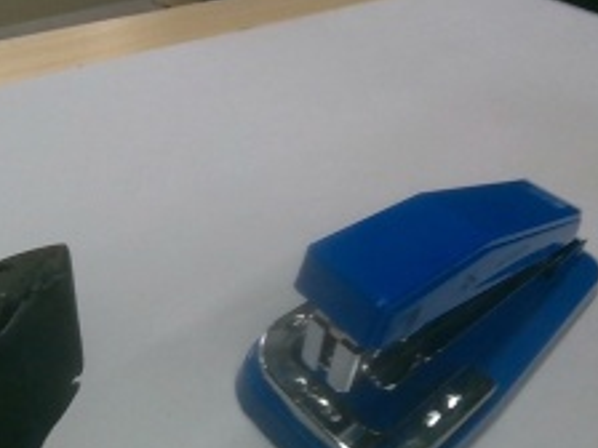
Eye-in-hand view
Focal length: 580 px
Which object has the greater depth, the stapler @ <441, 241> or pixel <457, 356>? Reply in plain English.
The farther one is pixel <457, 356>.
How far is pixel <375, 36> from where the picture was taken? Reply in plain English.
Close to 0.384 m.
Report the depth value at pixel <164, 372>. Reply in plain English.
Maybe 0.163 m.
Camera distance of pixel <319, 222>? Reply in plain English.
0.224 m or so.
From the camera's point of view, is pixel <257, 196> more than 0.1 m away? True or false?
true
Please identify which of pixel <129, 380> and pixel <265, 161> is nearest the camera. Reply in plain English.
Looks like pixel <129, 380>.
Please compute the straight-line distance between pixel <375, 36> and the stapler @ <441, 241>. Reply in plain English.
approx 0.280 m
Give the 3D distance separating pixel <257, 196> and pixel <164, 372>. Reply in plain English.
Straight line: 0.090 m.
